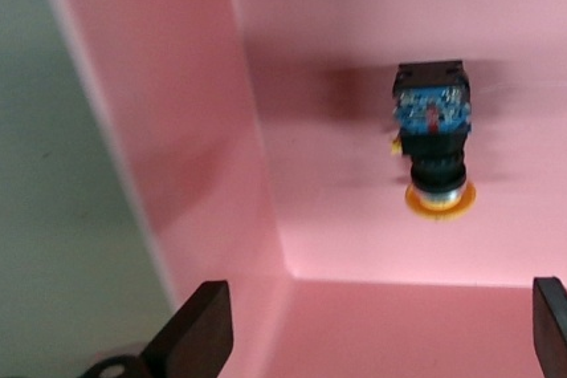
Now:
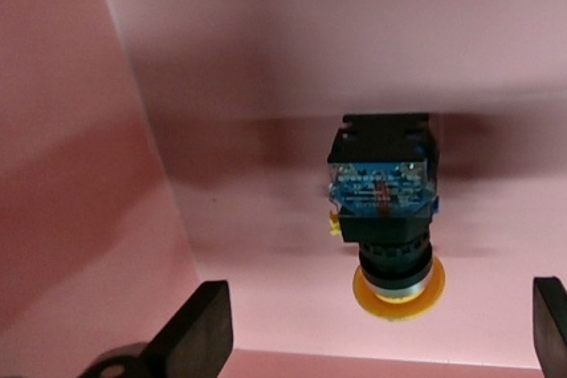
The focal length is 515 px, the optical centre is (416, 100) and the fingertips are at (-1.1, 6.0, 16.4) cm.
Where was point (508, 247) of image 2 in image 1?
[524, 171]
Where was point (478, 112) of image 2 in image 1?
[498, 58]
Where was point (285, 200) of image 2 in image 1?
[351, 138]
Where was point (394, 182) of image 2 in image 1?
[441, 104]
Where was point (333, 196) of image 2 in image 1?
[395, 119]
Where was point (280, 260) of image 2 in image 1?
[342, 193]
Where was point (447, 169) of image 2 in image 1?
[477, 104]
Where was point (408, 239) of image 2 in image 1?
[450, 151]
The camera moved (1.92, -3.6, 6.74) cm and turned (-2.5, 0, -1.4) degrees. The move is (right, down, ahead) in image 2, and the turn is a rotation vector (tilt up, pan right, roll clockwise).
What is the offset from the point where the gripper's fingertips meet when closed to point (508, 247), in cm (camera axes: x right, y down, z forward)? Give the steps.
Match in image 1: (524, 171)
Lens distortion: small
Without the rotation = (524, 171) rotated by (2.5, 0, 1.4) degrees = (522, 151)
Disparity in y = 151 - 247 = -96 px
Pixels from centre = 151 - 100 = 51 px
Depth = (focal length * move down - pixels from centre * move ahead) / disparity = (515 * (-3.6) - 51 * 6.74) / (-96) = (-1854 - 343.74) / (-96) = -2197.74 / (-96) = 22.9 cm
Right of the camera = (x - centre x) * depth / focal length = (508 - 416) * 22.9 / 515 = 4.1 cm
Down from the camera = (y - centre y) * depth / focal length = (247 - 100) * 22.9 / 515 = 6.5 cm
From the fingertips = (right, down, depth) - fingertips = (4.1, 6.5, 22.9) - (-1.1, 6.0, 16.4) = (5.2, 0.5, 6.5) cm
Between the fingers? no
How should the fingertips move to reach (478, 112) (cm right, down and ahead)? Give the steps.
Match in image 1: (498, 58)
Lens distortion: small
Without the rotation = (498, 58) rotated by (2.5, 0, 1.4) degrees = (500, 37)
Disparity in y = 37 - 112 = -75 px
Pixels from centre = 37 - 100 = -63 px
Depth = (focal length * move down - pixels from centre * move ahead) / disparity = (515 * (-3.6) - (-63) * 6.74) / (-75) = (-1854 - (-424.62)) / (-75) = -1429.38 / (-75) = 19.1 cm
Right of the camera = (x - centre x) * depth / focal length = (478 - 416) * 19.1 / 515 = 2.3 cm
Down from the camera = (y - centre y) * depth / focal length = (112 - 100) * 19.1 / 515 = 0.4 cm
From the fingertips = (right, down, depth) - fingertips = (2.3, 0.4, 19.1) - (-1.1, 6.0, 16.4) = (3.4, -5.6, 2.7) cm
Between the fingers? no
